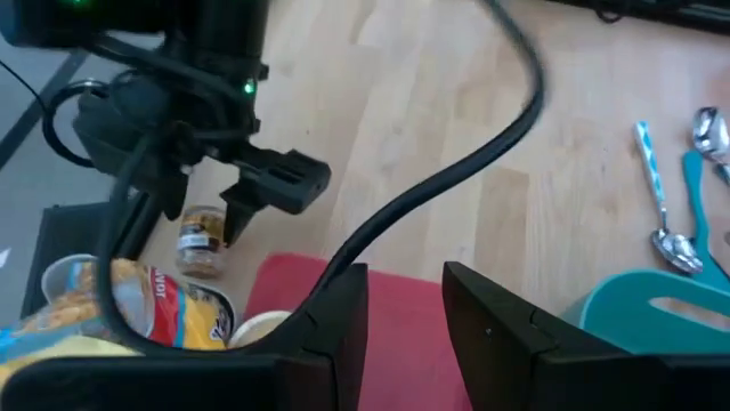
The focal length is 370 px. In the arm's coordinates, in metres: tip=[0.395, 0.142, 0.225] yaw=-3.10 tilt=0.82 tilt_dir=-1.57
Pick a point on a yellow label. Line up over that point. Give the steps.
Yellow label: at (203, 324)
Going straight down, the gripper lands at: (368, 355)
Error right in the image ≈ -0.094 m
Error up in the image ≈ 0.002 m
Image right, in the arm's axes = (cos(yaw), sin(yaw)) = (cos(-3.10), sin(-3.10)) = (-0.999, -0.042)
Image up, in the arm's axes = (-sin(yaw), cos(yaw)) = (0.042, -0.999)
Move = error right * image right + error up * image up = -0.094 * (-0.999, -0.042) + 0.002 * (0.042, -0.999) = (0.094, 0.002) m
Target = tip + move = (0.395, 0.142) + (0.094, 0.002) = (0.489, 0.144) m
Distance to move = sqrt(0.094^2 + 0.002^2) = 0.094 m
Lined up already (within 0.02 m)? 0.094 >= 0.02, so no
